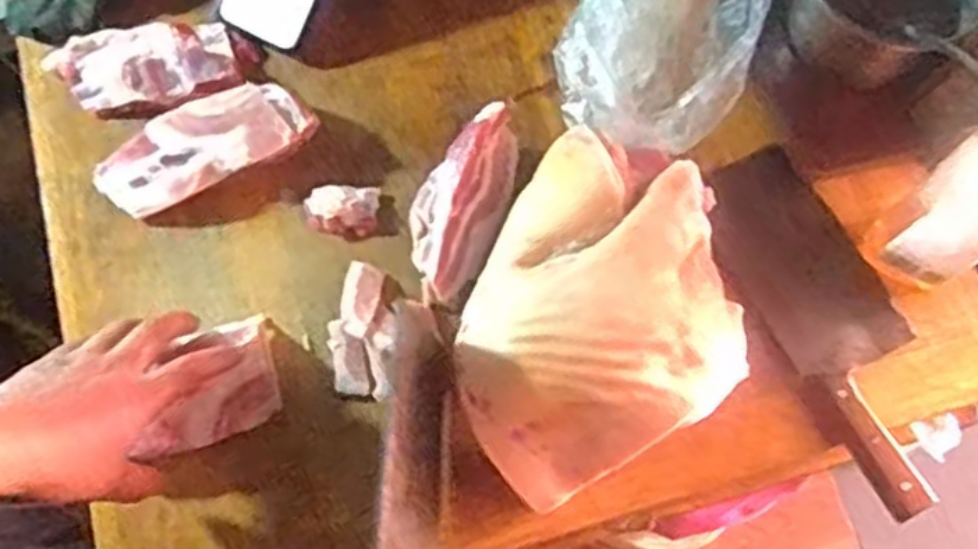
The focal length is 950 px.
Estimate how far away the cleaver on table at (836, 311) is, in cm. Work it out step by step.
Endpoints: (729, 165), (936, 499)
Real size: about 30.1 cm
Size in the image = sqrt((936 - 729)^2 + (499 - 165)^2) = 393 px
Depth = focal length * real size / size in the image = 950 * 30.1 / 393 = 72.8 cm
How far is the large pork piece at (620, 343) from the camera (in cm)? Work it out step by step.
Endpoints: (573, 126), (571, 496)
Real size: about 26.3 cm
Size in the image = sqrt((573 - 571)^2 + (496 - 126)^2) = 370 px
Depth = focal length * real size / size in the image = 950 * 26.3 / 370 = 67.5 cm
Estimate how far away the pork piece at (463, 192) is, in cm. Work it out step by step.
Endpoints: (508, 108), (423, 278)
Real size: about 14.7 cm
Size in the image = sqrt((508 - 423)^2 + (278 - 108)^2) = 190 px
Depth = focal length * real size / size in the image = 950 * 14.7 / 190 = 73.5 cm
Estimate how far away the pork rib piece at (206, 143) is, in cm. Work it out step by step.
Endpoints: (100, 192), (300, 100)
Real size: about 17.4 cm
Size in the image = sqrt((300 - 100)^2 + (192 - 100)^2) = 220 px
Depth = focal length * real size / size in the image = 950 * 17.4 / 220 = 75.1 cm
